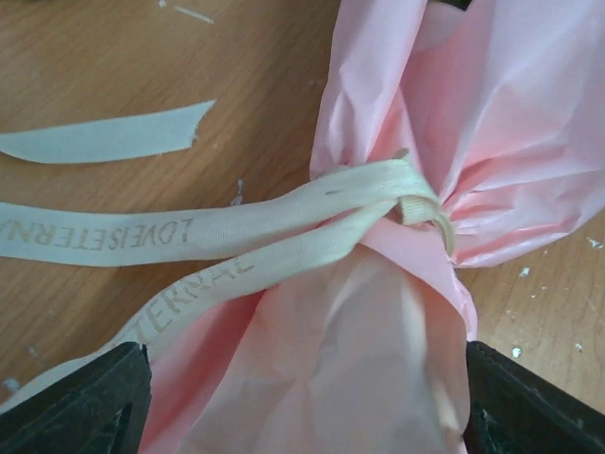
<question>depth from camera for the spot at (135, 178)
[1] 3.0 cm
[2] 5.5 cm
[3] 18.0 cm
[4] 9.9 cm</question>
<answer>[3] 18.0 cm</answer>
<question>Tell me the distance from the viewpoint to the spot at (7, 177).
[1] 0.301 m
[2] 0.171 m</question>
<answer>[2] 0.171 m</answer>
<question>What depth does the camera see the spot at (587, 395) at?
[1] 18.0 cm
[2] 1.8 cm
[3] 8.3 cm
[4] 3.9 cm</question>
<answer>[1] 18.0 cm</answer>
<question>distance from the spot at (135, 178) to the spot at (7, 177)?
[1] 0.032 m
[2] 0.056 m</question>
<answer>[2] 0.056 m</answer>
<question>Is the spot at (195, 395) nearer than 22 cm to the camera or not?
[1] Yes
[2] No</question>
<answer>[1] Yes</answer>
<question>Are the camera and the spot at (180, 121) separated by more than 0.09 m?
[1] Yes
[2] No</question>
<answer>[1] Yes</answer>
